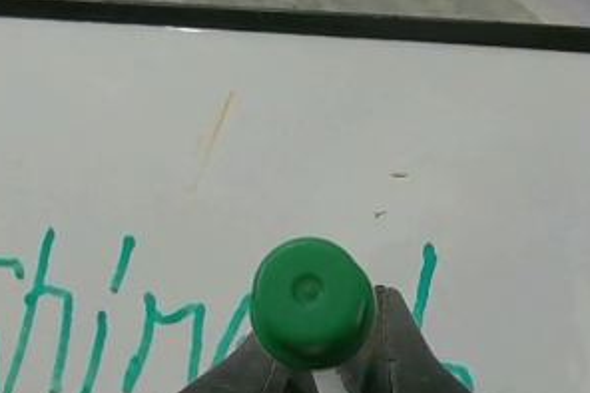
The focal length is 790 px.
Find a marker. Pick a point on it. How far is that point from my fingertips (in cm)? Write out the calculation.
Where the fingertips would meet: at (344, 309), depth ≈ 14.9 cm
Marker: at (311, 302), depth ≈ 9.4 cm
Ahead = object depth - fingertip depth = 9.4 - 14.9 = -5.5 cm
Right of the fingertips ≈ -0.2 cm
Down from the fingertips ≈ -0.8 cm
Total distance = √(ahead² + right² + down²) = √((-5.5)² + (-0.2)² + (-0.8)²) = 5.6 cm
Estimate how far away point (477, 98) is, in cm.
18.5
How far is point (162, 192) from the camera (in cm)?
20.1
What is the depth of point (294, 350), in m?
0.093
